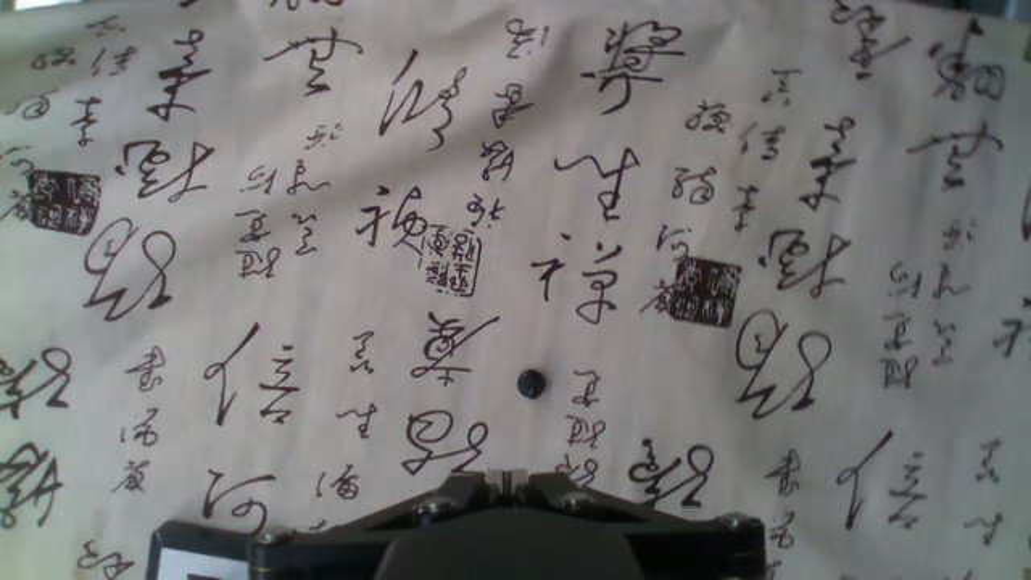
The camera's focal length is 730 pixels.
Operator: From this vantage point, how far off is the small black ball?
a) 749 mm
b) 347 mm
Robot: b
